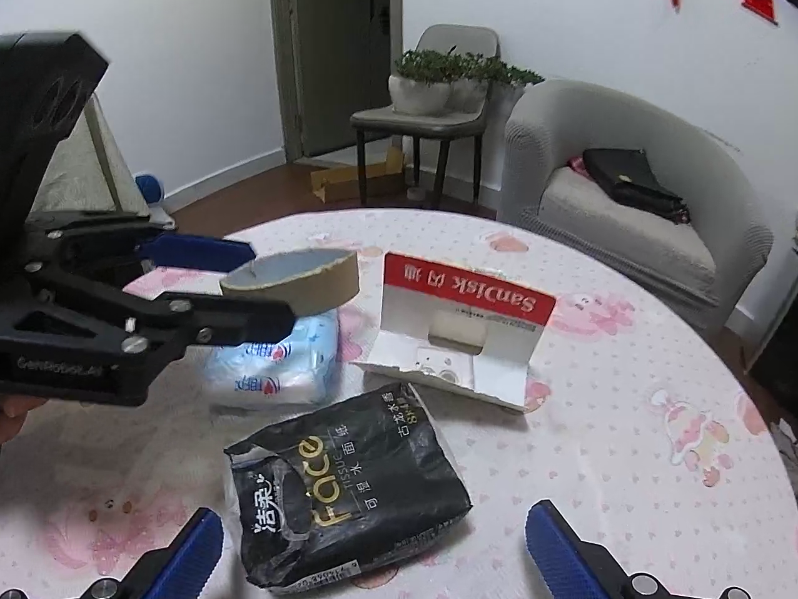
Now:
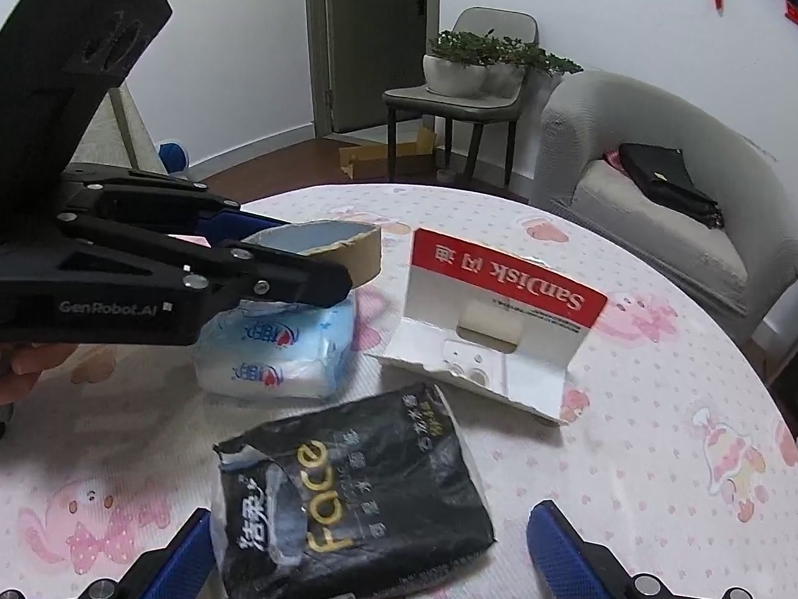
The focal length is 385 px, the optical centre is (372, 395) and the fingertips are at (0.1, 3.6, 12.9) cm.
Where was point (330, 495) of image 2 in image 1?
[329, 479]
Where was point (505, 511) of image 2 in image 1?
[481, 487]
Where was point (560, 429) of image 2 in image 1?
[524, 416]
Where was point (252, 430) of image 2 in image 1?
[257, 433]
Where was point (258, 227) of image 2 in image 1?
[242, 259]
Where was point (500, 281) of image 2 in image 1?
[461, 293]
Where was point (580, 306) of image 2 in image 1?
[532, 308]
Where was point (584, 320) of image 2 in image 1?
[539, 320]
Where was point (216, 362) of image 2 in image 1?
[220, 376]
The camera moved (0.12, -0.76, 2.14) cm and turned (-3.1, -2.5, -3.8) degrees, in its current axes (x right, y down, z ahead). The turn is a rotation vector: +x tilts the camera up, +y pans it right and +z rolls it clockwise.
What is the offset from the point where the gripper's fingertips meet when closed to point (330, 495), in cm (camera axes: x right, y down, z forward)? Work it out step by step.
Match in image 1: (329, 479)
Lens distortion: small
Corrected for the turn = (329, 479) rotated by (3.1, 2.5, 3.8) degrees = (342, 455)
Parallax in y = 455 - 495 = -40 px
Pixels from centre = 455 - 395 = 60 px
Depth = (focal length * move down - pixels from centre * move ahead) / parallax = (385 * (-0.76) - 60 * 2.14) / (-40) = (-292.6 - 128.4) / (-40) = -421 / (-40) = 10.5 cm
Right of the camera = (x - centre x) * depth / focal length = (330 - 372) * 10.5 / 385 = -1.1 cm
Down from the camera = (y - centre y) * depth / focal length = (495 - 395) * 10.5 / 385 = 2.7 cm
Offset = (right, down, depth) - fingertips = (-1.1, 2.7, 10.5) - (0.1, 3.6, 12.9) = (-1.2, -0.9, -2.4) cm
Between the fingers? maybe
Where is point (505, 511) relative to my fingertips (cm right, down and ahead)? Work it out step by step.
Match in image 1: (481, 487)
Lens distortion: too large to triangulate
Estimated depth ~ 11.7 cm
Right of the camera ~ 4.4 cm
Down from the camera ~ 3.8 cm
Offset = (right, down, depth) - fingertips = (4.4, 3.8, 11.7) - (0.1, 3.6, 12.9) = (4.3, 0.2, -1.2) cm
Between the fingers? maybe
